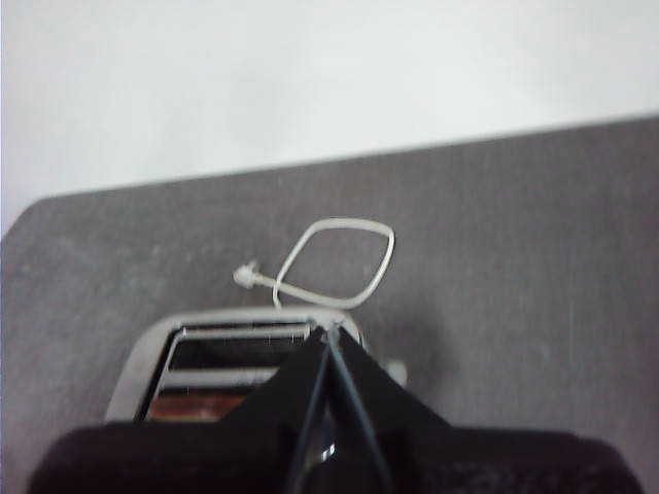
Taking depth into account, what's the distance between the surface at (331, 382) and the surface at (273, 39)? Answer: 72.6 centimetres
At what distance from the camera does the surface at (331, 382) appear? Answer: 11.5 centimetres
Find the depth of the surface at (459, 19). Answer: 67.3 centimetres
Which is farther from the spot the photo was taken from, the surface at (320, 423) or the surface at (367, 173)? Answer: The surface at (367, 173)
